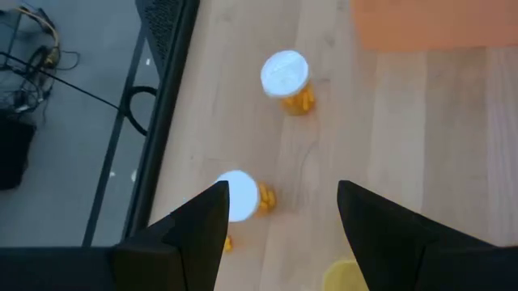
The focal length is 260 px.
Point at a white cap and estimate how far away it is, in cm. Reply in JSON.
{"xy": [285, 72], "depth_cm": 23.6}
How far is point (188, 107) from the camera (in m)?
0.349
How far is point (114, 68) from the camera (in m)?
1.748
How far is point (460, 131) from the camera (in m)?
0.234
